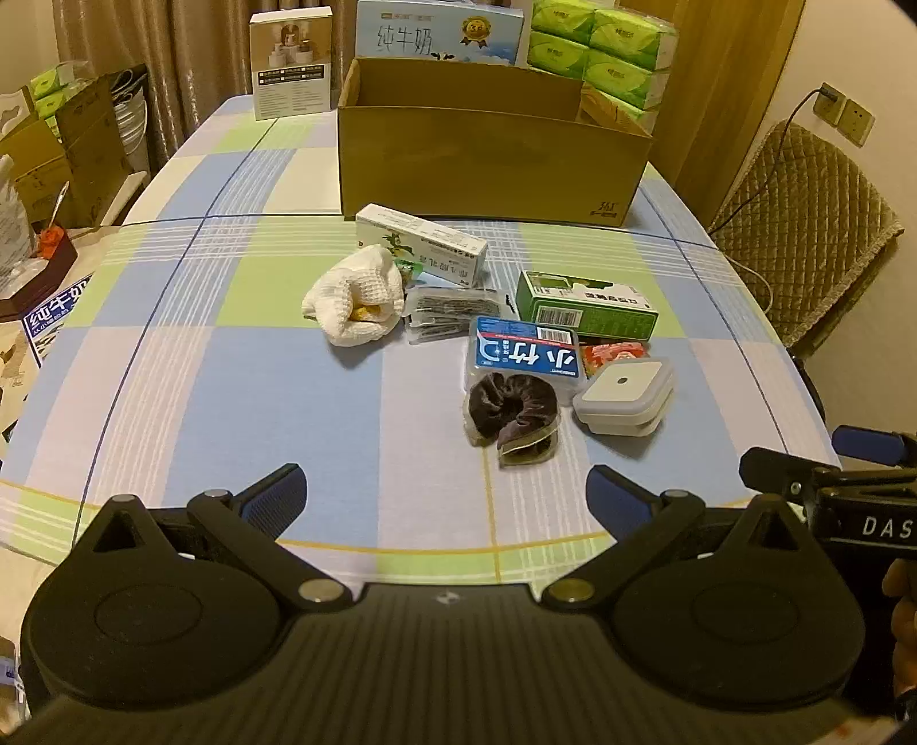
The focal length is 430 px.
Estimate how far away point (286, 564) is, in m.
0.066
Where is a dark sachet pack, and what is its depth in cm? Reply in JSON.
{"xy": [450, 313], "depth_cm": 33.3}
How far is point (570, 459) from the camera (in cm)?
28.8
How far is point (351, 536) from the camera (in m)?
0.239
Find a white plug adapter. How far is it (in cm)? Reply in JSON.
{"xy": [625, 396], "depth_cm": 26.9}
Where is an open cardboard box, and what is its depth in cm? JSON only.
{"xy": [493, 167], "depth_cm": 40.1}
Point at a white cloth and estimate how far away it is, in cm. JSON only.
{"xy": [356, 295], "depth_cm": 30.1}
